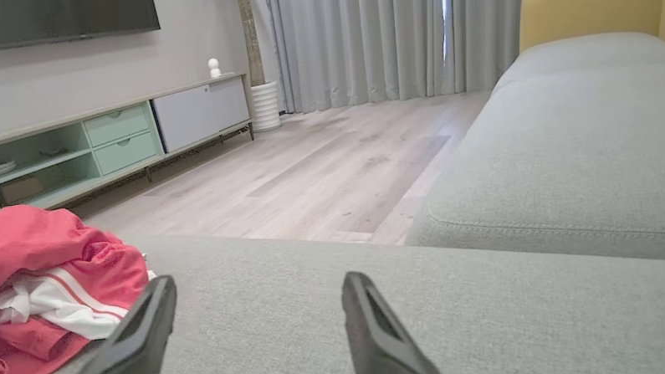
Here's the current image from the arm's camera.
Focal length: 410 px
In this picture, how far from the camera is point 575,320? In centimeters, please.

It's about 28.1cm away.

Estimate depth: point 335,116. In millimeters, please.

It's roughly 3623mm from the lens.

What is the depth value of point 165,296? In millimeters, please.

Maybe 93mm.

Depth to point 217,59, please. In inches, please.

Looks like 130.9in.

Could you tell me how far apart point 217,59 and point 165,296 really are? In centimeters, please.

My estimate is 350.0cm.

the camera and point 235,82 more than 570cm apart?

no

